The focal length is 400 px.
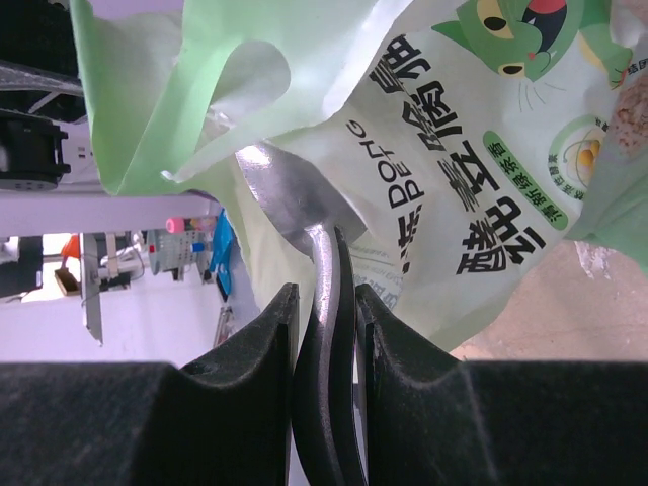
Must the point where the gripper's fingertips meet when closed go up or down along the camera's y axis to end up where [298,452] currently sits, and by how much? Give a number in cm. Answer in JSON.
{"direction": "down", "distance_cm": 3.5}

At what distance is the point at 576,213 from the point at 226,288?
3.211 feet

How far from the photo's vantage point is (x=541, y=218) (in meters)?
0.179

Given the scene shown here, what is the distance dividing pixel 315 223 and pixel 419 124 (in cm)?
7.3

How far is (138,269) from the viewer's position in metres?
1.898

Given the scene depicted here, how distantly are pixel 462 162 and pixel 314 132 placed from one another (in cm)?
8.3

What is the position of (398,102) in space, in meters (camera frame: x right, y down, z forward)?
(0.029, -0.063, 0.171)

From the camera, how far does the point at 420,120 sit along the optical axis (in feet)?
0.578

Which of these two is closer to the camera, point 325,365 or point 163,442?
point 163,442

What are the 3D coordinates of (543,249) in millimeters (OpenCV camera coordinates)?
(94, 1, 175)

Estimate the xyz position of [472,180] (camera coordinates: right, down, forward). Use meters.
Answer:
(0.065, -0.031, 0.182)

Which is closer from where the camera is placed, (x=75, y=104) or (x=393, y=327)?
(x=393, y=327)

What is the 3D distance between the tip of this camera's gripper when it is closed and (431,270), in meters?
0.045

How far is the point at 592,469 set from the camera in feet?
0.096

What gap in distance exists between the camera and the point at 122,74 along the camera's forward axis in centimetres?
14.7

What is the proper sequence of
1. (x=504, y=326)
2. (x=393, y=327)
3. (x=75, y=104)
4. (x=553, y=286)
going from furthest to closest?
(x=504, y=326)
(x=553, y=286)
(x=75, y=104)
(x=393, y=327)

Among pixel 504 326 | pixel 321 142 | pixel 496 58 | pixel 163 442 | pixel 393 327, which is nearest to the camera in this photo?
pixel 163 442

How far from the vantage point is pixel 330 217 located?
139 millimetres

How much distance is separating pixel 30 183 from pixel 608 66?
62.2cm

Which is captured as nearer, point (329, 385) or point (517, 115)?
point (329, 385)

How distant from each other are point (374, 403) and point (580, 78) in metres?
0.177

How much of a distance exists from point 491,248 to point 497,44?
108 millimetres

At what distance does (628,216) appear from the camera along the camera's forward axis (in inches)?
8.87

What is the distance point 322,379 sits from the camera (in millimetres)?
104

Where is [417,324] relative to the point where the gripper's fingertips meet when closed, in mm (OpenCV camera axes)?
(37, 16, 15)

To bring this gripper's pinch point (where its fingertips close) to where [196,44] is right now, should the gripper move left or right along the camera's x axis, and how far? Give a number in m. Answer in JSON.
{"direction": "left", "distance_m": 0.045}

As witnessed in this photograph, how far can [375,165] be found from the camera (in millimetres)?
141
